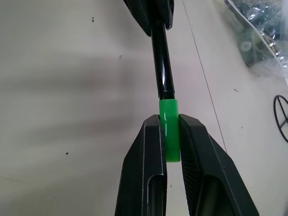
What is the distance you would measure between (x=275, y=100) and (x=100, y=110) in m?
0.547

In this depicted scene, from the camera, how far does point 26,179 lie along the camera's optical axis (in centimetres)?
13.2

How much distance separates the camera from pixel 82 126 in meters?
0.166

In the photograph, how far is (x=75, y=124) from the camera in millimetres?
163

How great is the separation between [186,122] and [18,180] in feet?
0.424

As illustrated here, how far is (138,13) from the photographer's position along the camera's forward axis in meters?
0.119

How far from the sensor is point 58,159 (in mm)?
147

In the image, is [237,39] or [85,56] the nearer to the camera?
[85,56]

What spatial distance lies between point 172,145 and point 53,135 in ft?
0.356

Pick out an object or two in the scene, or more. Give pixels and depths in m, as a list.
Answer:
- cap (169, 127): 0.094 m

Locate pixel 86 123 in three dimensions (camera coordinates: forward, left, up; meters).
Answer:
(0.169, 0.053, -0.014)

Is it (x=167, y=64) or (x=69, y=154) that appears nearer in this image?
(x=167, y=64)

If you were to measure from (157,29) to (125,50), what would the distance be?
11.1cm

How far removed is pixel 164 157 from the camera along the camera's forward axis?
2.55 inches

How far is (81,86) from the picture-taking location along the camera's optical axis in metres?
0.177

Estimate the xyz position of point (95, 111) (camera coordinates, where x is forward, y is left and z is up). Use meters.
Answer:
(0.179, 0.047, -0.003)

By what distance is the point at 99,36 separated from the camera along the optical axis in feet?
0.676
